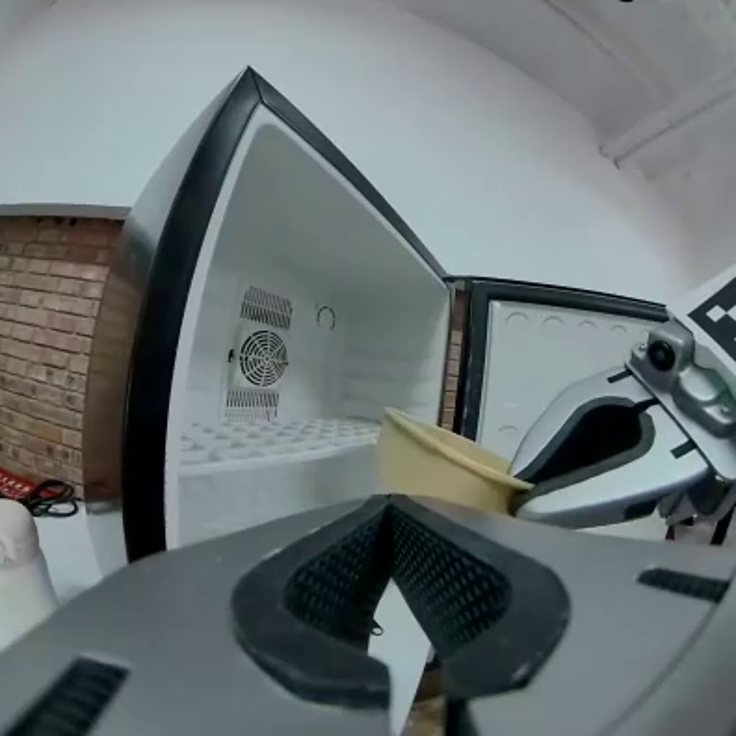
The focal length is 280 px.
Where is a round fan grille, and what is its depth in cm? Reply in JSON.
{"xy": [264, 355], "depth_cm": 39.3}
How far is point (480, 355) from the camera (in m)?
0.41
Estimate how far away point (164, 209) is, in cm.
12.3
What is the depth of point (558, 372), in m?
0.40
